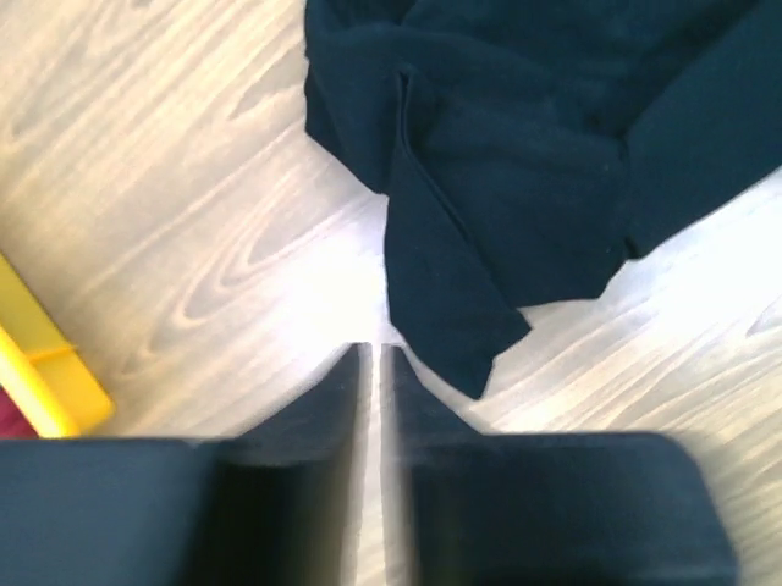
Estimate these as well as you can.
If the black cloth at 541,139 were slid sideways to the nearer side edge of the photo, which edge would it reach, left or right? -> Right.
After turning this image 90 degrees to the right, is the yellow tray at 44,377 in the top or bottom half? -> Top.
